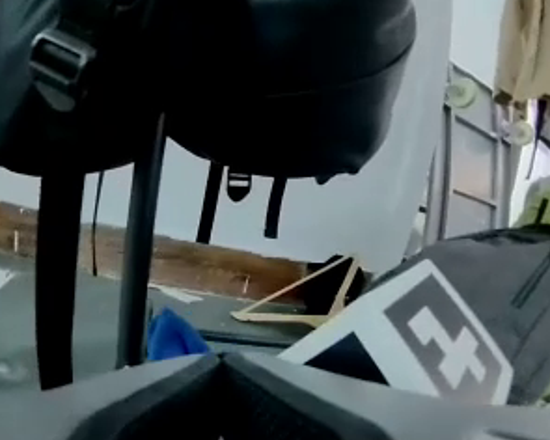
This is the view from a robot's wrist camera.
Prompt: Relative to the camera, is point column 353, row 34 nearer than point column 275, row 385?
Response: nope

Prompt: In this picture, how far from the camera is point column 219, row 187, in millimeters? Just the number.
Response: 374

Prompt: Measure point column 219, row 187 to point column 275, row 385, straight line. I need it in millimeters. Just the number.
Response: 318

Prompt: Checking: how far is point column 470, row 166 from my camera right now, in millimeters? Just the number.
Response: 1275

